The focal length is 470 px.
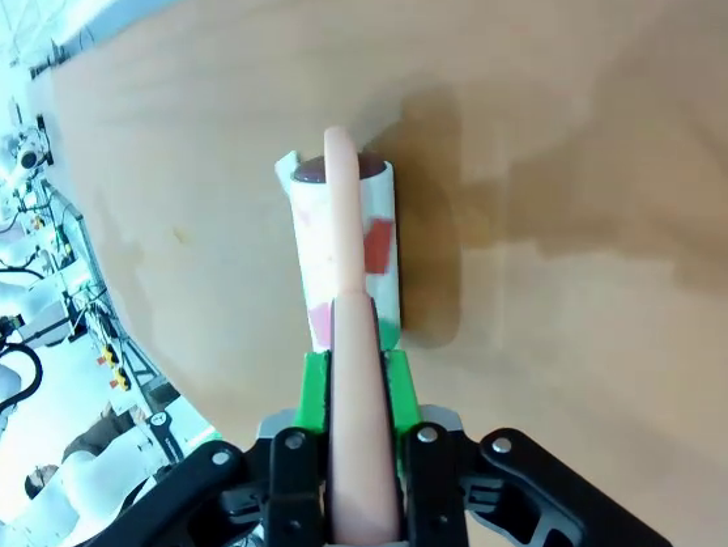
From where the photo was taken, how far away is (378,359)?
144 mm

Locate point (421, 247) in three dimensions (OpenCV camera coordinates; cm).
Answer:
(2.8, -1.2, 22.9)

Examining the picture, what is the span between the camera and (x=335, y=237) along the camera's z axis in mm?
169

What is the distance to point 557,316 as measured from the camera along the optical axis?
0.613 ft

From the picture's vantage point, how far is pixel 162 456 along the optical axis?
906mm

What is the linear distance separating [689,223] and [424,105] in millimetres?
117

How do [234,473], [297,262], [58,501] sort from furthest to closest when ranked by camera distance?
1. [58,501]
2. [297,262]
3. [234,473]

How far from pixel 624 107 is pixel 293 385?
1.130 feet

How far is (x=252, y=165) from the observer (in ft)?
1.01

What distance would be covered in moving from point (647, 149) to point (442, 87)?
3.41 inches

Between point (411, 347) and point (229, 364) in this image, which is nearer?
point (411, 347)

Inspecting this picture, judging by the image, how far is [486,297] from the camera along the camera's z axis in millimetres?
211

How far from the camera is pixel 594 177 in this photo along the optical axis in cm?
15.2

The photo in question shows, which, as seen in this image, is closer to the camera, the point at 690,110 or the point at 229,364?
the point at 690,110

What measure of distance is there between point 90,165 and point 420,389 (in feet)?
2.11

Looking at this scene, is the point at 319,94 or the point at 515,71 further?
the point at 319,94

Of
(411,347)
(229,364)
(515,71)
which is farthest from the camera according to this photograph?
(229,364)

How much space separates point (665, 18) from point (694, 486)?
0.627 feet

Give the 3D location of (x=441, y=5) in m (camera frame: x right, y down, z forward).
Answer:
(0.031, -0.106, 0.165)

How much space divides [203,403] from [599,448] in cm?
61.1

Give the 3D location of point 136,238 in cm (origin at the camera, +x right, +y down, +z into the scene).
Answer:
(-31.1, -4.7, 59.4)

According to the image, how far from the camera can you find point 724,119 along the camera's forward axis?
0.11 metres

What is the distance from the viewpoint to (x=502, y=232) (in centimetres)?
19.1
